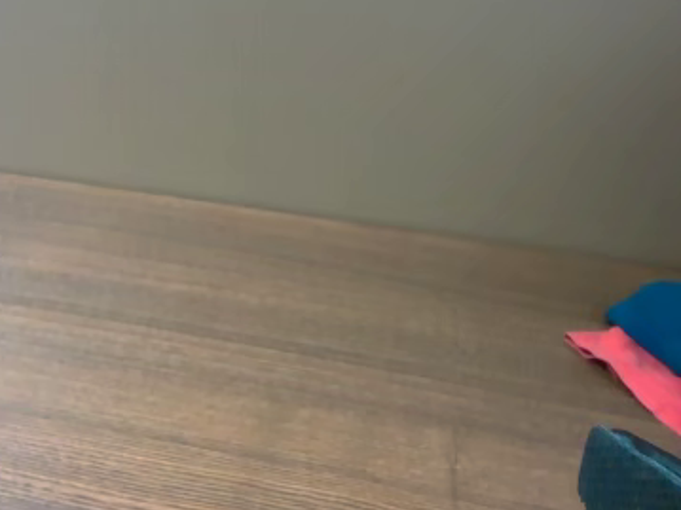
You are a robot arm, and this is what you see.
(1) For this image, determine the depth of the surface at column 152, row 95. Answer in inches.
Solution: Approximately 22.1 in.
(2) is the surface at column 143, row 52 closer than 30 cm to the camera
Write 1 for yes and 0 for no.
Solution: 0
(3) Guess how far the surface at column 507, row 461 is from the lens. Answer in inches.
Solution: Approximately 14.1 in.
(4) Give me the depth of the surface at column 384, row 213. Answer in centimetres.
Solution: Approximately 60.5 cm.
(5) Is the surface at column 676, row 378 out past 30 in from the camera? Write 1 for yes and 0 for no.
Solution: 0
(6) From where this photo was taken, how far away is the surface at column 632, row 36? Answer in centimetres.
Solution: Approximately 51.1 cm.
